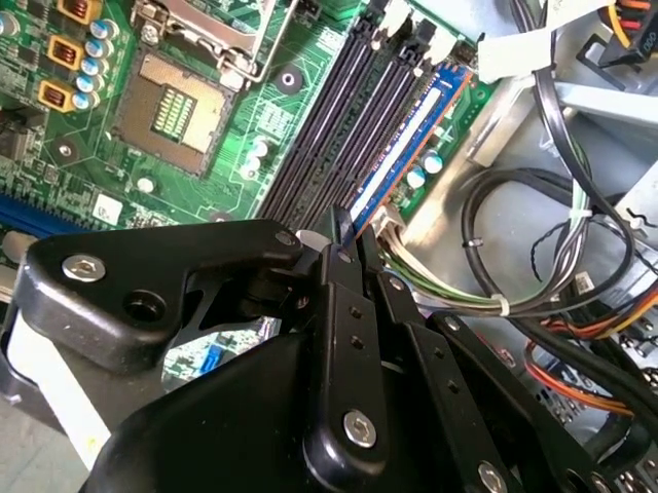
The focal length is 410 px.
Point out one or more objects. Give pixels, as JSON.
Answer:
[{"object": "ram", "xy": [410, 136]}]

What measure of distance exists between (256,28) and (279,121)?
0.123ft

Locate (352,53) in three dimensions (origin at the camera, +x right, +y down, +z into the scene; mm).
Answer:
(10, -77, 163)

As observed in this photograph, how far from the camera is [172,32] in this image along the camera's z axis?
0.159m

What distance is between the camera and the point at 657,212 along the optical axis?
0.156 meters

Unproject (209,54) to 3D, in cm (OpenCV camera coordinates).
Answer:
(-4.9, -7.8, 16.5)

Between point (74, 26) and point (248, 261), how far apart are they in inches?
5.35

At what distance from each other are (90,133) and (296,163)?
9.2 cm

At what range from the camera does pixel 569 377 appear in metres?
0.227

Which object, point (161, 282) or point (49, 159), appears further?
point (49, 159)

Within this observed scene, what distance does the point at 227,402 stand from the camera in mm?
64

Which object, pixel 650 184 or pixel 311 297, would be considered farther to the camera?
pixel 650 184

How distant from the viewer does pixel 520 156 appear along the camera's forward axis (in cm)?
20.1

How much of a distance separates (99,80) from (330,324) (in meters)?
0.153

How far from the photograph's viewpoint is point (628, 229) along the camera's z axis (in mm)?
150

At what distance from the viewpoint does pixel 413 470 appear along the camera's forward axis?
68 mm

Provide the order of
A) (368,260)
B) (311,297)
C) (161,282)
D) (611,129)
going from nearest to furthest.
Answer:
(161,282) < (311,297) < (368,260) < (611,129)

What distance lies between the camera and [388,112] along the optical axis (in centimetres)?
17.3
